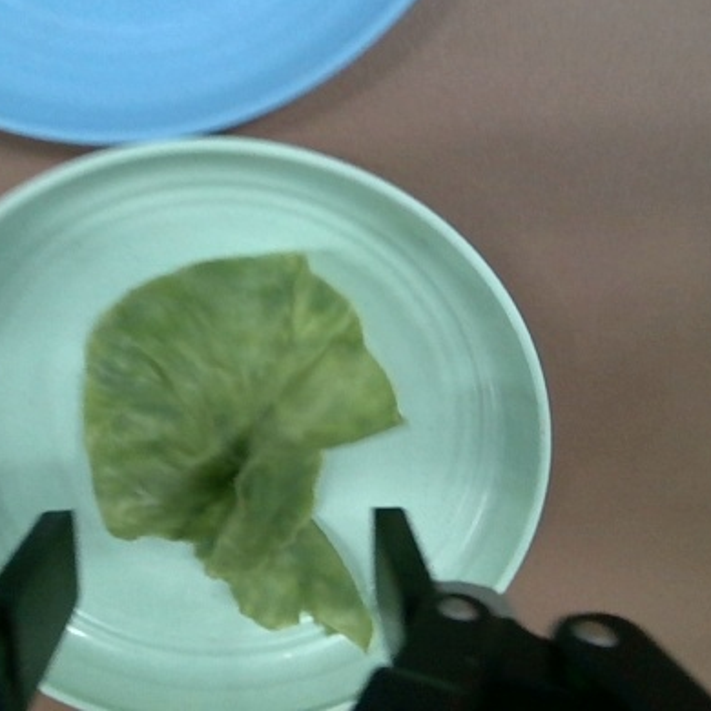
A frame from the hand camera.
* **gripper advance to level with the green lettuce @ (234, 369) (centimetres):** 4.5
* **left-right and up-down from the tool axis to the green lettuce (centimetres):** right by 0.0, then up by 2.8
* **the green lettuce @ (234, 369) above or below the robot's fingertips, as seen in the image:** above
